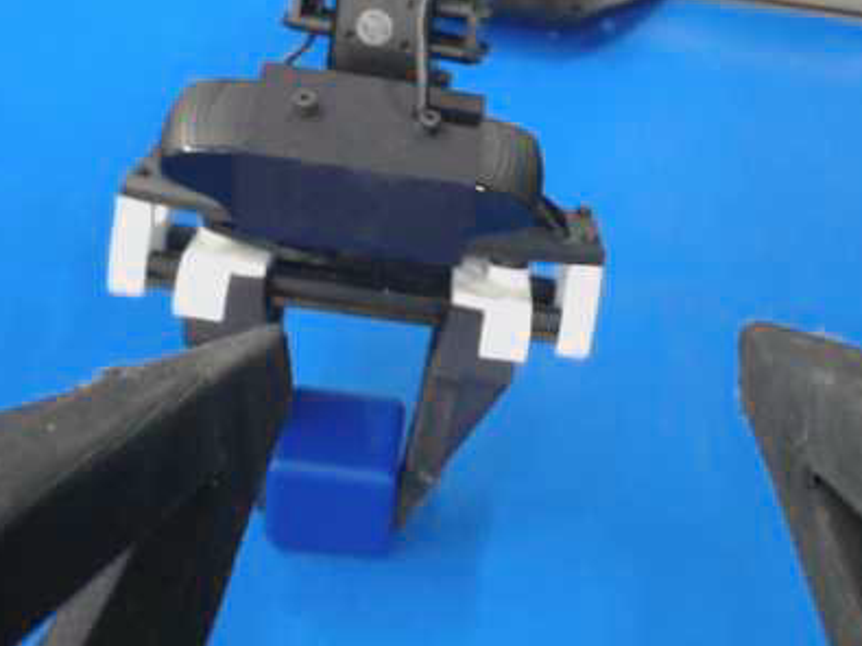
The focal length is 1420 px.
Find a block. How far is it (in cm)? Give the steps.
Location: (332, 474)
Edge pixels: (328, 552), (341, 393)
Span in the image = sqrt((341 - 328)^2 + (552 - 393)^2) = 160 px
Actual span: about 5.2 cm
Depth = focal length * actual span / span in the image = 1420 * 5.2 / 160 = 46.1 cm
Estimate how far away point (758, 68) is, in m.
0.744
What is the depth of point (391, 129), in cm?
34.4
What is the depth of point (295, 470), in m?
0.432
